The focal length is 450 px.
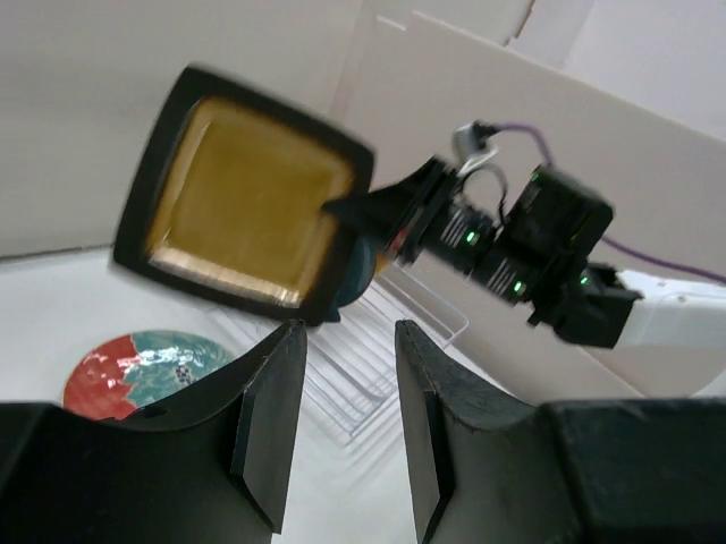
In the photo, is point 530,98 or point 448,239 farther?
point 530,98

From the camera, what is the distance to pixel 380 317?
882mm

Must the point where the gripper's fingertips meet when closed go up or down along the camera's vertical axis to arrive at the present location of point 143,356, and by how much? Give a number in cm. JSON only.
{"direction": "down", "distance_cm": 8.4}

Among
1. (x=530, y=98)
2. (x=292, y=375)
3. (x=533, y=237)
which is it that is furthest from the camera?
(x=530, y=98)

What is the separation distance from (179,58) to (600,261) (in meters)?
0.74

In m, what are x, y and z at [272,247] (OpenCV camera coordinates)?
(-0.088, -0.029, 0.417)

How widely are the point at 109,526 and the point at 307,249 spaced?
0.39 m

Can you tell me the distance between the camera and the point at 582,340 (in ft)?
1.28

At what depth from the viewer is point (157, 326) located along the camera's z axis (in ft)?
2.08

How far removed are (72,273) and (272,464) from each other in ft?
2.27

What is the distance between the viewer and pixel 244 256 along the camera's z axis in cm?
40.5

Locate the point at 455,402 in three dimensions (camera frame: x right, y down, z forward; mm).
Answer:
(15, 22, 77)

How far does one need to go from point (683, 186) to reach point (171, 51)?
78.2 centimetres

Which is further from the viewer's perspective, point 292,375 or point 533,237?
point 533,237

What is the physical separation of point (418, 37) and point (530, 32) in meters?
0.81

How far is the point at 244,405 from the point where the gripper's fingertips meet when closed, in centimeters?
7.3

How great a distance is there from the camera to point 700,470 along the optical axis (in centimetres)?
3.0

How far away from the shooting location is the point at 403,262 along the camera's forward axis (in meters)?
0.42

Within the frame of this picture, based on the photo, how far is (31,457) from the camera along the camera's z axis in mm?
34

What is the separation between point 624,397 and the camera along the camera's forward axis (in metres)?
0.78

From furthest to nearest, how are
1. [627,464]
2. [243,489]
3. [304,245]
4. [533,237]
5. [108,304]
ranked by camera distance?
[108,304] → [304,245] → [533,237] → [243,489] → [627,464]

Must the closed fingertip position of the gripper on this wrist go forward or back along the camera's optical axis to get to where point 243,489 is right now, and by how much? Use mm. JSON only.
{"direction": "back", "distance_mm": 73}

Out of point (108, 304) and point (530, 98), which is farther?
point (530, 98)

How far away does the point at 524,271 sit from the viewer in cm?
38.5

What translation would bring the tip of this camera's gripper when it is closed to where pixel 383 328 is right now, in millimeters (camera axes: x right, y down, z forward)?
(40, 80, 709)

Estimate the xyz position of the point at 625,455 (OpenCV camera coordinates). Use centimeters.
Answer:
(1.8, 1.2, 3.1)

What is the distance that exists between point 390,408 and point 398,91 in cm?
62.0
